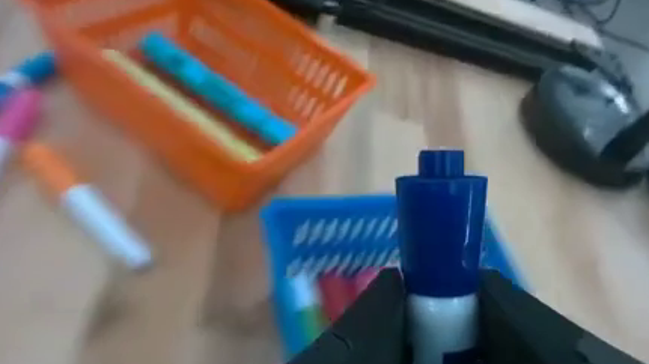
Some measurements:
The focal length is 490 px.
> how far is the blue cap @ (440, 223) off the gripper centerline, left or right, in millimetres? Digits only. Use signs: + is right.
-2
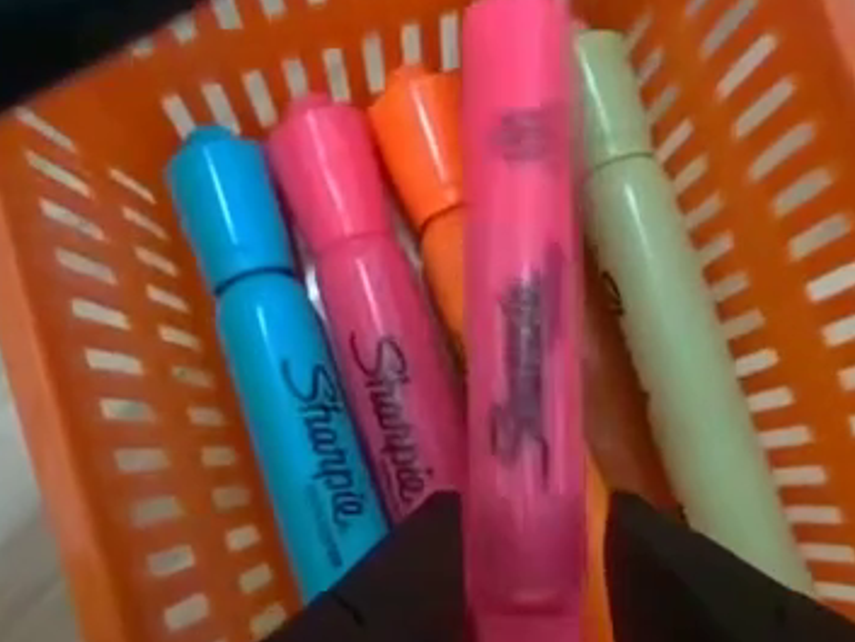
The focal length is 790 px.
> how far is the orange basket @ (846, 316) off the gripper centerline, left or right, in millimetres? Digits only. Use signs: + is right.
+48
